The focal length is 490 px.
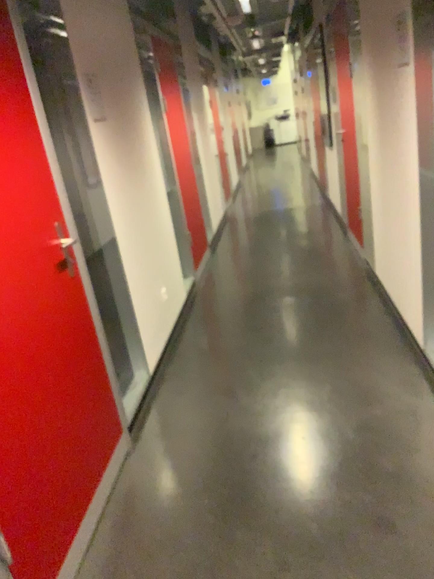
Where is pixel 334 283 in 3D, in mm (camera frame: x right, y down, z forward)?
(953, -4, 3920)

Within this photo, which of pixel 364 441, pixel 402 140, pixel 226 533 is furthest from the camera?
pixel 402 140

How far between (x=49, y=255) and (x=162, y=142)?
2365mm

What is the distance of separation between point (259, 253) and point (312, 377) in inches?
95.9

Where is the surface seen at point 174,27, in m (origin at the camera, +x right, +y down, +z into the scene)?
(-0.37, -2.23, 4.25)

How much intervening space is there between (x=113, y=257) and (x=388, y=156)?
1.60m

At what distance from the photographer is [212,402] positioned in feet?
8.46

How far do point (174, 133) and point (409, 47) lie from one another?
2.46 meters

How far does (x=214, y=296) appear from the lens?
4.06 metres

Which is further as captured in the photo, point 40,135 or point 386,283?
point 386,283

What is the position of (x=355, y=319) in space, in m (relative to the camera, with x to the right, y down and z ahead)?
(0.93, 0.24, 3.25)

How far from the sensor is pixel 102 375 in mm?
2199

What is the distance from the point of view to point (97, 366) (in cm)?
215

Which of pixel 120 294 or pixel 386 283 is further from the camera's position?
pixel 386 283

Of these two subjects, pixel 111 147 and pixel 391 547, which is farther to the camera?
pixel 111 147

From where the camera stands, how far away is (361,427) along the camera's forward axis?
7.19 feet

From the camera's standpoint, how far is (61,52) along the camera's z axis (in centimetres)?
227

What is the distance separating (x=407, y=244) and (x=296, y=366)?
901 mm

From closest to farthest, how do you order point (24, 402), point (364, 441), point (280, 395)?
point (24, 402) → point (364, 441) → point (280, 395)

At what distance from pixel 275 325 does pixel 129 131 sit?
1.58 metres

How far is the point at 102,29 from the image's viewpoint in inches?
108

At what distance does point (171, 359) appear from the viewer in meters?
3.15

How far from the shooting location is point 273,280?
13.7 ft
